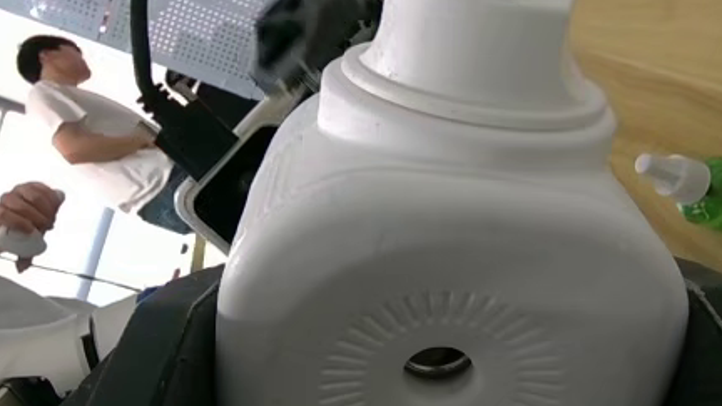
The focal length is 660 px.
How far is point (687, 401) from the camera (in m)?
0.08
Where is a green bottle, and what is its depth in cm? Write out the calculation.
Location: (717, 194)
Edge pixels: (688, 220), (707, 159)
Size in the image = √((707 - 688)² + (220 - 159)²) = 64 px
Physical size ≈ 3.9 cm
Depth = focal length × physical size / size in the image = 660 × 3.9 / 64 = 40.2 cm
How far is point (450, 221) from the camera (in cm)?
6.8
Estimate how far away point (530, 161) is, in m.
0.07
